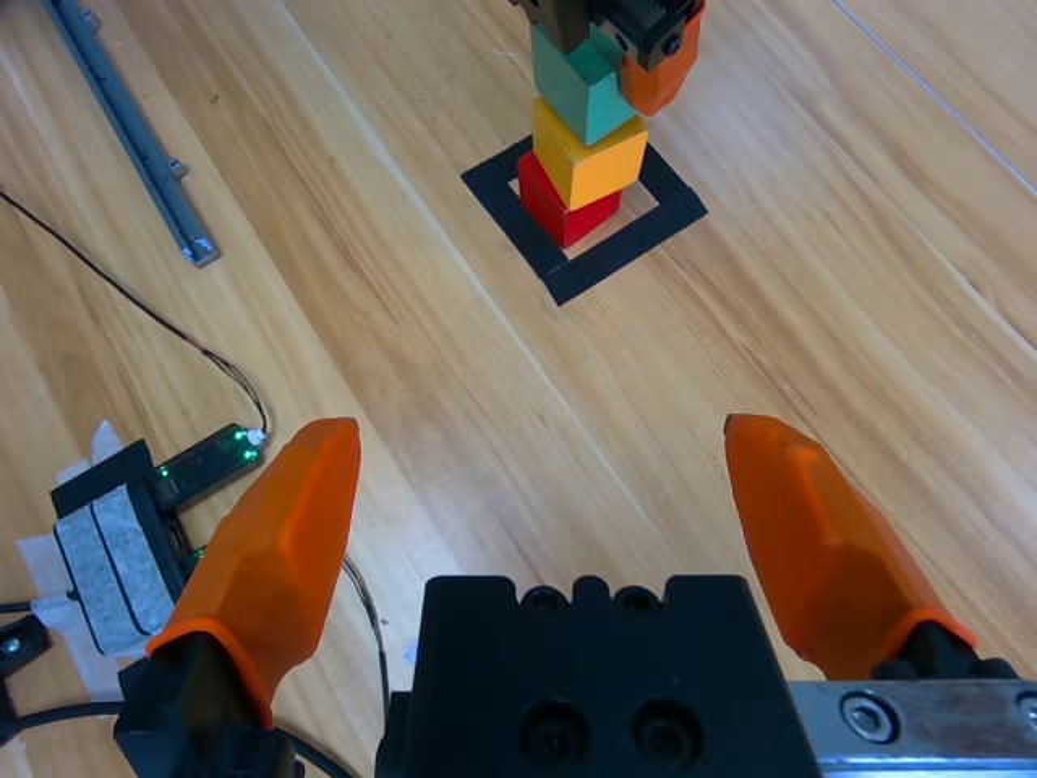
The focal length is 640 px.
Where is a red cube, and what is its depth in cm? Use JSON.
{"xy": [561, 211], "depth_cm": 32.3}
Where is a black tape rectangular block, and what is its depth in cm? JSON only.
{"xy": [608, 258], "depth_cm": 35.4}
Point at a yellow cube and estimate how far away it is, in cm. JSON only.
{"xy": [590, 154], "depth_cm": 28.0}
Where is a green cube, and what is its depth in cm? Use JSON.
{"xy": [584, 81], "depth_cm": 23.6}
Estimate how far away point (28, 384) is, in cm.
35.2
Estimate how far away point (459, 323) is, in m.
0.349
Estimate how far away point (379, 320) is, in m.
0.352
